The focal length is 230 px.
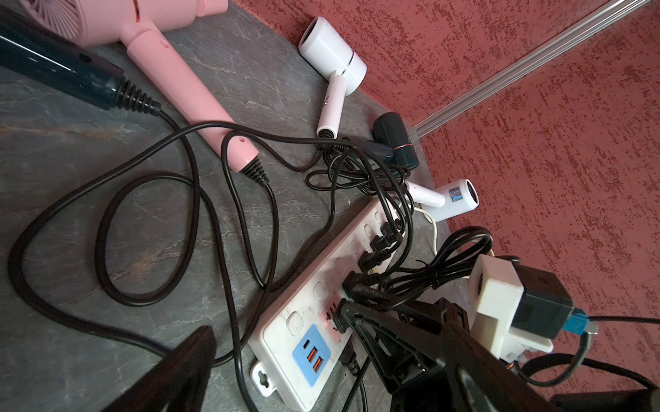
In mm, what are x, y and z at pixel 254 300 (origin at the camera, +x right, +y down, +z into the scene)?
(-68, 84, 218)

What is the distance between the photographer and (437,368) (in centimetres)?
16.8

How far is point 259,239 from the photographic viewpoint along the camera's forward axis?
242mm

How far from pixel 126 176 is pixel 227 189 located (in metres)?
0.078

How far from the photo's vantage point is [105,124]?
0.181 metres

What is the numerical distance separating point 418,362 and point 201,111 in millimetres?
266

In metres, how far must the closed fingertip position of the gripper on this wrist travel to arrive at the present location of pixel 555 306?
0.139

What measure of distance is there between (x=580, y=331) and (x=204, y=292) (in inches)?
10.36

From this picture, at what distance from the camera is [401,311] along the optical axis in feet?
0.684

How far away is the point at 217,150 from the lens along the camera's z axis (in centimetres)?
22.4

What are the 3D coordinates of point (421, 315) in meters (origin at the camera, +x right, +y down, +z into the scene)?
(0.082, 0.091, 0.203)

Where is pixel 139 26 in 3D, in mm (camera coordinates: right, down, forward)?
(-150, -133, 184)

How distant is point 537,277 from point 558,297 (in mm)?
16

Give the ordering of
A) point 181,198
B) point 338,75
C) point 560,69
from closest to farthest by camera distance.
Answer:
point 181,198 < point 338,75 < point 560,69

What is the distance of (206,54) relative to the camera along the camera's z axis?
273mm

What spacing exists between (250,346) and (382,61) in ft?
1.838

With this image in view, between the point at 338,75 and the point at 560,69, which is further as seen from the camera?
the point at 560,69

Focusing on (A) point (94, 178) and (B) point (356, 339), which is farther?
(B) point (356, 339)

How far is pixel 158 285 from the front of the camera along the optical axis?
0.563 ft

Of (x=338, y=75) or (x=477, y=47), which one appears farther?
(x=477, y=47)

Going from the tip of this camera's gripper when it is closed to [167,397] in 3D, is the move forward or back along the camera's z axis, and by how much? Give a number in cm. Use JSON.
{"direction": "back", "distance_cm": 2.7}

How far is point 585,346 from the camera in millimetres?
143

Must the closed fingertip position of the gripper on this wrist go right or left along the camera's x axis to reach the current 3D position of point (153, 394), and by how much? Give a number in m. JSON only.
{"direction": "left", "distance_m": 0.048}

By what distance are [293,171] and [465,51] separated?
53.4cm

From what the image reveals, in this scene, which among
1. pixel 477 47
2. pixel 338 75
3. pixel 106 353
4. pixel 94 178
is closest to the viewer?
pixel 106 353

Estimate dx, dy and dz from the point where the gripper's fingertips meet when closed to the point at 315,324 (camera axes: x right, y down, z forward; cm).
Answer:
(-1.2, 5.7, 12.4)

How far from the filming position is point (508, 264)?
15.9 cm
